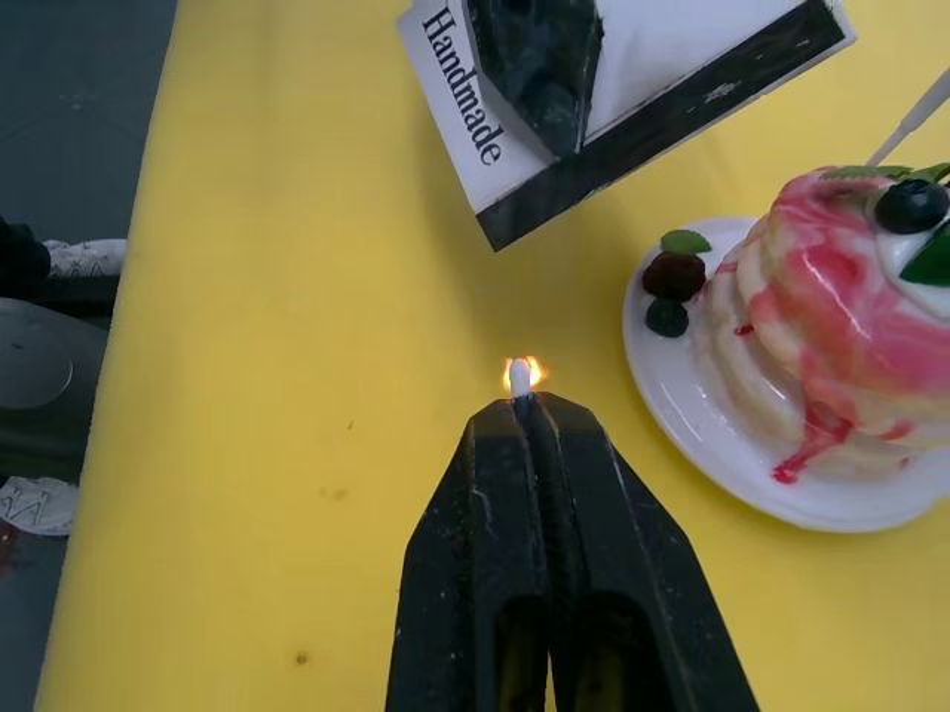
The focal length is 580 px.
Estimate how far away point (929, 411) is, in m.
0.143
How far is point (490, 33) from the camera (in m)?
0.139
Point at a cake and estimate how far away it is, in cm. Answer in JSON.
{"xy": [823, 337], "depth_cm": 15.0}
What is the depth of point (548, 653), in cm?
6.2
